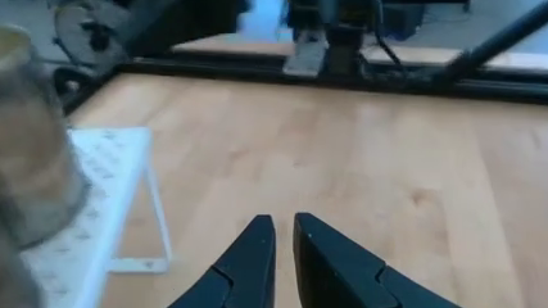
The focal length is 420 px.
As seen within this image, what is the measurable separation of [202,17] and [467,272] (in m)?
0.288

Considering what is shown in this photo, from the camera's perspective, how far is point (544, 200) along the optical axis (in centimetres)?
42.0

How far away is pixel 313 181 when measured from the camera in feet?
1.479

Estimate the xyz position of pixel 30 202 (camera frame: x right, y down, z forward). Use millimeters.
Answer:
(-113, 22, 182)

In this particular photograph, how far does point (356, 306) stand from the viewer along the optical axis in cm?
6.3

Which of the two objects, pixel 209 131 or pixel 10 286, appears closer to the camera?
pixel 10 286

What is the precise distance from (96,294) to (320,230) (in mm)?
134

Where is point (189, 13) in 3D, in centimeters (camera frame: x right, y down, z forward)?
(-5.3, -8.8, 25.5)

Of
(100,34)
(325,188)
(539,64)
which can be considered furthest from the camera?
(100,34)

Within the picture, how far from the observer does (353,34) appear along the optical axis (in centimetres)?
60.2

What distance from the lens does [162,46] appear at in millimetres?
248

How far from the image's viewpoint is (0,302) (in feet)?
0.449

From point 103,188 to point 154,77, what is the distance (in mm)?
484

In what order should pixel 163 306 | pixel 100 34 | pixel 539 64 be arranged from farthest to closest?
pixel 100 34, pixel 539 64, pixel 163 306

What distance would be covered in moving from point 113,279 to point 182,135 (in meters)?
0.229

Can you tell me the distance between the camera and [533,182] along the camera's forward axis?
0.442m

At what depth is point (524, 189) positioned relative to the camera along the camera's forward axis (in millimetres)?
435

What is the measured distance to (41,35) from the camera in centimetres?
327.9

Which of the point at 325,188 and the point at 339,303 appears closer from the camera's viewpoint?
the point at 339,303

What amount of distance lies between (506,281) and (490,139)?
217 mm

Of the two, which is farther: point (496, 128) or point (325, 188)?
point (496, 128)

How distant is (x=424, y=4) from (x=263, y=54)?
1.417 ft

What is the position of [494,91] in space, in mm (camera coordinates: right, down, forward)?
(293, -83, 578)
